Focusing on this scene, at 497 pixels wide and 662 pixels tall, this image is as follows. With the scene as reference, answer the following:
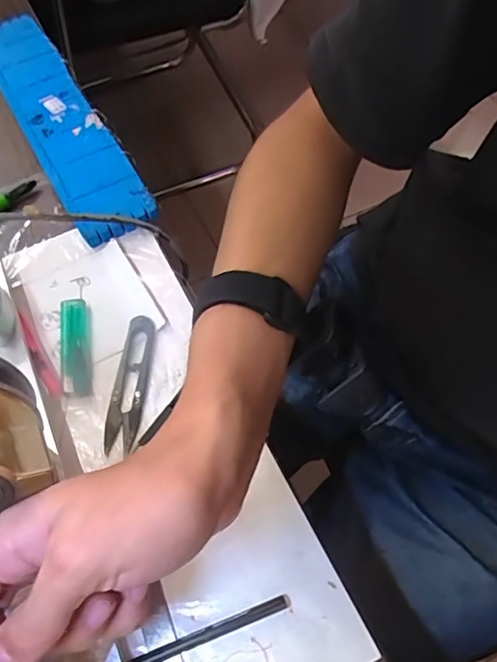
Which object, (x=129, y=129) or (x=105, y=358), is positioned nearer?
(x=105, y=358)

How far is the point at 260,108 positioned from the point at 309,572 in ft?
4.256

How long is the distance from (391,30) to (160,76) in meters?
1.428

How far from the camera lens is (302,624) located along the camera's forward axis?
0.288 metres

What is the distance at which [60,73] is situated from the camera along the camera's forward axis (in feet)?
1.767

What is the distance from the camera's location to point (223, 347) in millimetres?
236

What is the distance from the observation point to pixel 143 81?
153.9 centimetres

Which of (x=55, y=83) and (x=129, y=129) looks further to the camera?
(x=129, y=129)

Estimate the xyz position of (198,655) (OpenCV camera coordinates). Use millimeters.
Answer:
(-28, 181, 280)

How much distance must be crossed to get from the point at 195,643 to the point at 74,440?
0.494 feet

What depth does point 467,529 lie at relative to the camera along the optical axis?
427mm

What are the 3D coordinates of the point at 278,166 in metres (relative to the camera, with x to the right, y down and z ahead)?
(0.017, -0.096, 0.314)

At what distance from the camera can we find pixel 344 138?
1.118ft

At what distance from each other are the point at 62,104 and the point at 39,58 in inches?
3.38

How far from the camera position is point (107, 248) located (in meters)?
0.429

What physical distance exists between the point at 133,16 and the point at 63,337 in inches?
33.25

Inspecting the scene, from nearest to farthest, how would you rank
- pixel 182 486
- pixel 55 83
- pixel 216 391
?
pixel 182 486 < pixel 216 391 < pixel 55 83

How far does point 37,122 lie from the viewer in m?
0.501

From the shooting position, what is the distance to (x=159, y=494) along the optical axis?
181mm

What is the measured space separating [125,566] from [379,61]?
0.290 m

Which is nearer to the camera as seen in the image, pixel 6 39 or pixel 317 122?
pixel 317 122

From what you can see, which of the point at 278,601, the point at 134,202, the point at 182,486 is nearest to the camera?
the point at 182,486

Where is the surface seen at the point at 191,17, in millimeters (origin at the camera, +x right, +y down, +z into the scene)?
(-113, -607, 1035)
